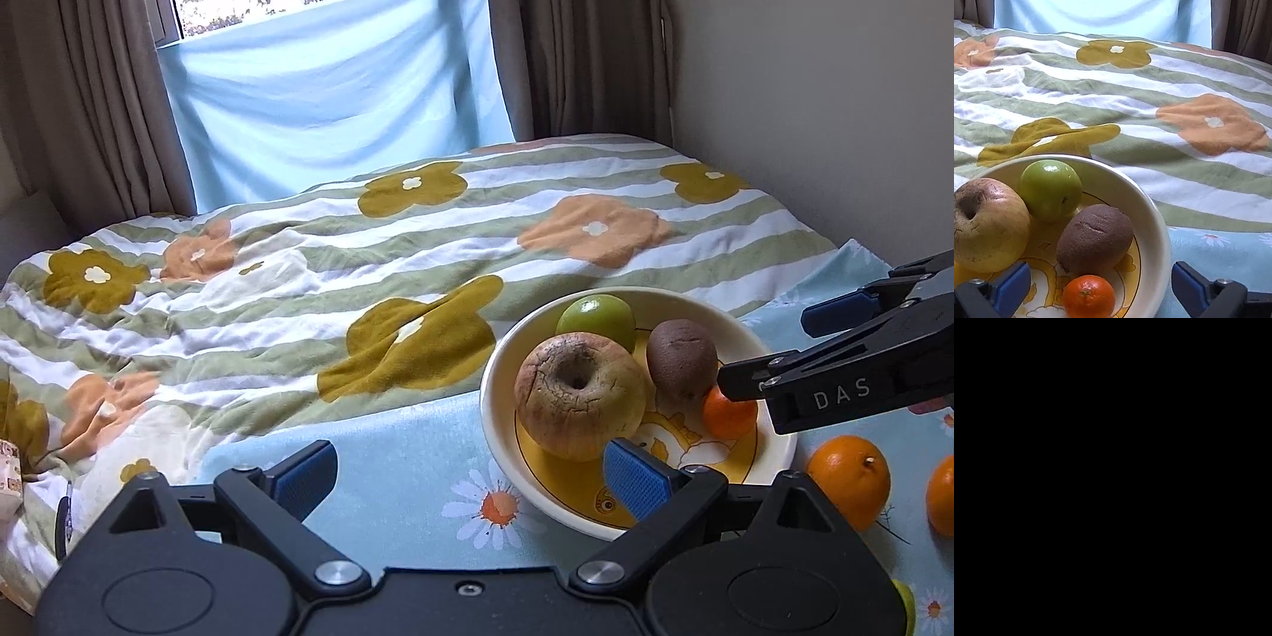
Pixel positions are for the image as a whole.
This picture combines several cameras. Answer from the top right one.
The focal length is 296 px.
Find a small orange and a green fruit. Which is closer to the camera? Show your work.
Small orange: at (1088, 300), depth ≈ 18.7 cm
Green fruit: at (1051, 190), depth ≈ 23.4 cm
Compare the depths: 18.7 < 23.4
Closer: small orange
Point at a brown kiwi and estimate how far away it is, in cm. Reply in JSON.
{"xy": [1094, 239], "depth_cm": 21.1}
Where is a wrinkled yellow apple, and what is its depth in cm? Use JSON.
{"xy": [985, 224], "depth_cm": 18.9}
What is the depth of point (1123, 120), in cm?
70.1
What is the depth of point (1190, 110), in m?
0.715
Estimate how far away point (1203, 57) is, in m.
0.902
